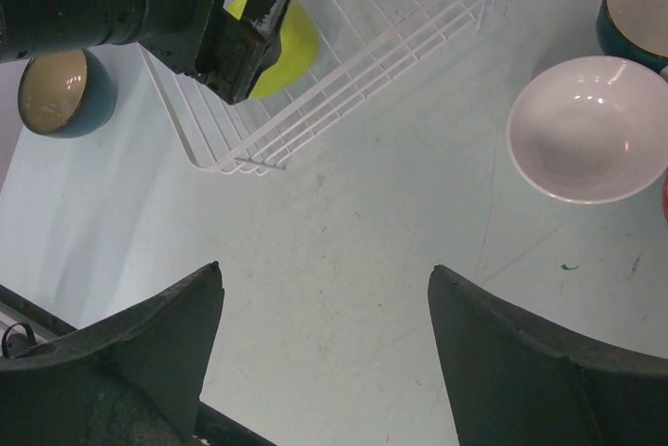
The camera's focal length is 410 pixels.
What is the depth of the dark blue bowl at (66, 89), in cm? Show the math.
True size ≈ 12.3 cm
Opposite edges: (18, 103), (114, 87)
Apparent size = √((114 - 18)² + (103 - 87)²) = 97 px
Distance from the camera = focal length · true size / apparent size = 410 · 12.3 / 97 = 52.0 cm
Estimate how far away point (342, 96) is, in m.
0.423
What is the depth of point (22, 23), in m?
0.155
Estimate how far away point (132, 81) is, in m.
0.533
